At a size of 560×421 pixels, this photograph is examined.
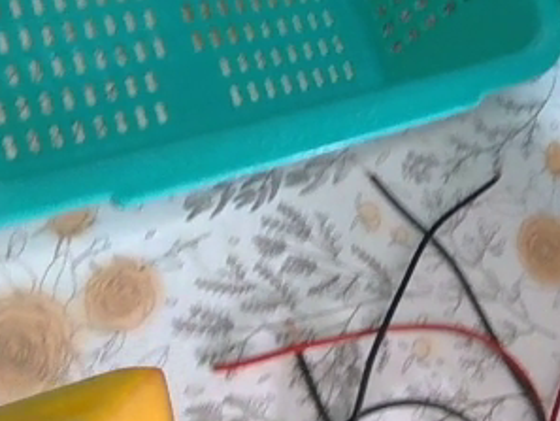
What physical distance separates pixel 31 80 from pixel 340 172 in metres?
0.144

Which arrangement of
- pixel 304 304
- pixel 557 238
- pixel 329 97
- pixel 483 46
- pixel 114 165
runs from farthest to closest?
pixel 557 238 > pixel 329 97 > pixel 304 304 > pixel 483 46 > pixel 114 165

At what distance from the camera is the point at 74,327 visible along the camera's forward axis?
30.8 centimetres

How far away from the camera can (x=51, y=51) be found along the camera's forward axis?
0.330 meters

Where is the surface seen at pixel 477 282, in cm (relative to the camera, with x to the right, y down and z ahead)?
(10.1, 3.7, 37.1)

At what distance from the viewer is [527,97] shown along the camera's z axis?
41.2cm

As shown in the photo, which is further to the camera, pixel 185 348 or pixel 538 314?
pixel 538 314

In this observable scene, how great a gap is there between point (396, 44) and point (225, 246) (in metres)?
0.134

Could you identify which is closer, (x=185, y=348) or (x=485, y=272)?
(x=185, y=348)

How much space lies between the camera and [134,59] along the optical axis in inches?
13.40

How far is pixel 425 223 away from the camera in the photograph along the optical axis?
37.0 cm

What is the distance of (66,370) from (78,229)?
0.055 meters

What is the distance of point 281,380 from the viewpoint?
328 mm

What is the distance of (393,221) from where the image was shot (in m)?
0.364

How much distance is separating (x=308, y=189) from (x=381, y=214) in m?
0.039

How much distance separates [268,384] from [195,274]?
0.056 m

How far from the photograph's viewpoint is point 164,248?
12.87 inches

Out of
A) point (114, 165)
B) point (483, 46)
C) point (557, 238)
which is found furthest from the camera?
point (557, 238)

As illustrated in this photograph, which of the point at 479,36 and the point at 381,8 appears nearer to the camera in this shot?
the point at 479,36

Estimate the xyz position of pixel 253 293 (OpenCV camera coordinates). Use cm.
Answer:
(-1.0, 3.6, 33.4)

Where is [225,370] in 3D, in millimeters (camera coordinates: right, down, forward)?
(-21, 66, 321)

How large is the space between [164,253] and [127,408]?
24.1 cm

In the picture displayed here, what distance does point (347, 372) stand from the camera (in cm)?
33.8
